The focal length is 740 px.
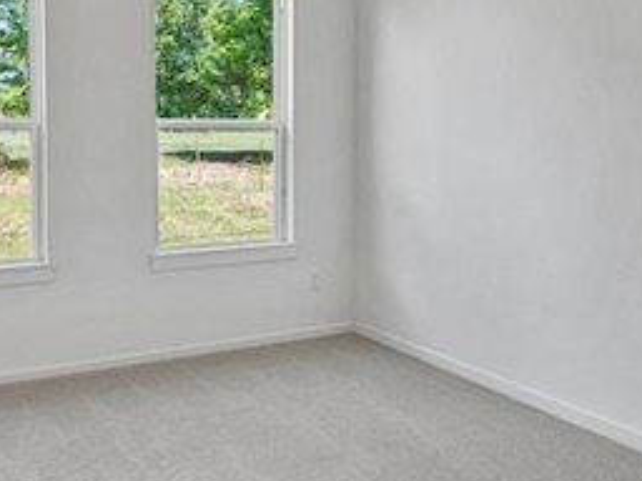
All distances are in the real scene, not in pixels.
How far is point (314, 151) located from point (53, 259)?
68.1 inches

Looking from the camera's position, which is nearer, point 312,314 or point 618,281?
point 618,281

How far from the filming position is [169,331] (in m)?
4.18

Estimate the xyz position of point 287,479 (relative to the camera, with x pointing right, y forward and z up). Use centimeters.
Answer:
(-15, 292, -88)

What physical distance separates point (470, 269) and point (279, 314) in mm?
1173

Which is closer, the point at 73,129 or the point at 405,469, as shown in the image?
the point at 405,469

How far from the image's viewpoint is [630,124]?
329 centimetres

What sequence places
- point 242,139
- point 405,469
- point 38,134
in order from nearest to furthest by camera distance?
point 405,469
point 38,134
point 242,139

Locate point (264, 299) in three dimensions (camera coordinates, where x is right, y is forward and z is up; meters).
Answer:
(-0.36, 4.53, -0.34)

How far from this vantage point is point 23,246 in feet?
12.2

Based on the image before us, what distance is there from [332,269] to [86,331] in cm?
161

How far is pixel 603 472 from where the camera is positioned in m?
3.18

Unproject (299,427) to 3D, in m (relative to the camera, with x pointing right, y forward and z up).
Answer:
(-0.12, 3.40, -0.80)

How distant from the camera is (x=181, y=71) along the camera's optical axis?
13.4ft

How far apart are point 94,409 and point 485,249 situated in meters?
2.10

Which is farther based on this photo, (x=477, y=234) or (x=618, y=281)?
(x=477, y=234)

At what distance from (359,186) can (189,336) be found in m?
1.44

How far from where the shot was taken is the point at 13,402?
3.45 meters

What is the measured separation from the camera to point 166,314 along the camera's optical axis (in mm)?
4158

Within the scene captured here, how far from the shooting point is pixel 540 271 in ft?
12.3

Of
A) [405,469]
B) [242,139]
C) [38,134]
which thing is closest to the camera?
[405,469]

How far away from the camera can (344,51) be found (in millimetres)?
4631

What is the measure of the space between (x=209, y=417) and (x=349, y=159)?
2.00 metres
